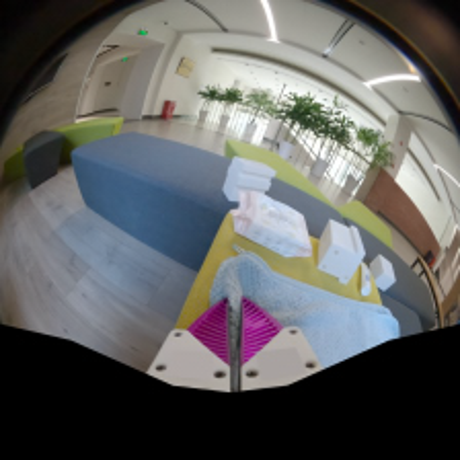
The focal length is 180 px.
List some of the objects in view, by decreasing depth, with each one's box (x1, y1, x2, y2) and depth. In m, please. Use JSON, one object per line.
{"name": "green potted plant", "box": [218, 88, 242, 129], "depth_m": 4.917}
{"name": "green potted plant", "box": [197, 84, 222, 123], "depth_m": 4.911}
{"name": "green potted plant", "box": [242, 88, 273, 142], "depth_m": 4.884}
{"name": "red fire extinguisher box", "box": [162, 101, 177, 119], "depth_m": 3.995}
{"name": "green potted plant", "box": [277, 92, 314, 158], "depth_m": 3.012}
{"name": "green potted plant", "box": [310, 97, 353, 177], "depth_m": 2.933}
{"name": "green upholstered bench", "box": [226, 140, 333, 207], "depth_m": 0.993}
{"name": "green upholstered bench", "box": [337, 201, 392, 248], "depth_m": 0.976}
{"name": "blue upholstered bench", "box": [72, 133, 345, 271], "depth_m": 0.493}
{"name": "white box", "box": [228, 156, 275, 179], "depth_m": 0.444}
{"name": "white tissue pack", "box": [232, 191, 312, 257], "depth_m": 0.298}
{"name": "white box", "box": [318, 220, 366, 283], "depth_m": 0.266}

